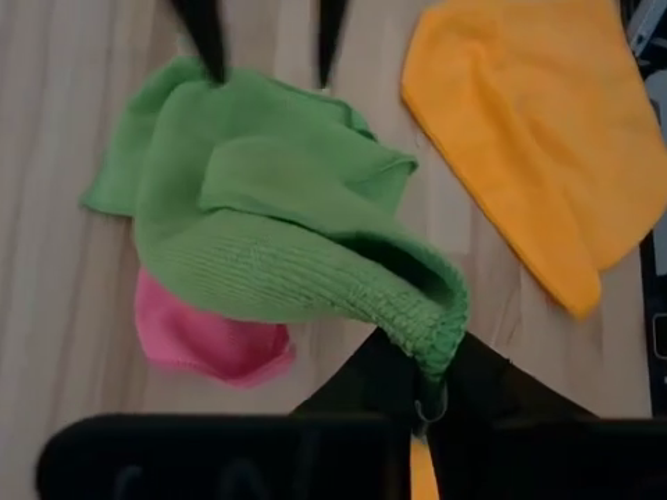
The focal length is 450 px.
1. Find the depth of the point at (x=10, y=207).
Its depth is about 0.311 meters.
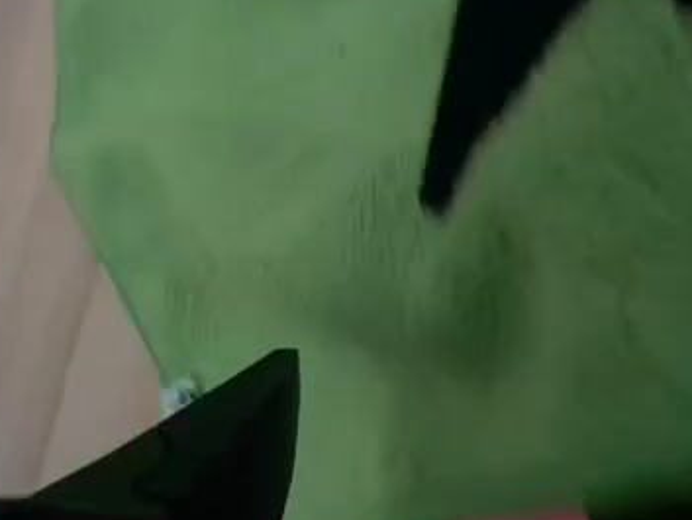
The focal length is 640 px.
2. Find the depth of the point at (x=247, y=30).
Its depth is about 0.213 meters.
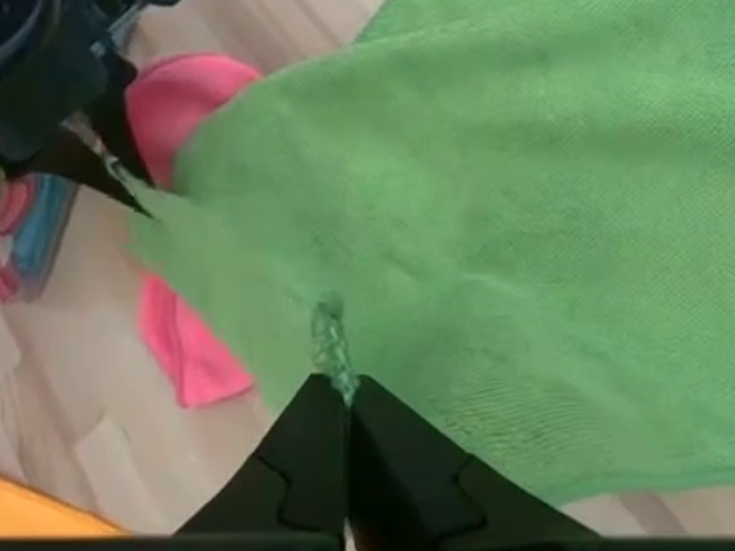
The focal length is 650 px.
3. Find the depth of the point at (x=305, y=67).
Its depth is about 0.328 meters.
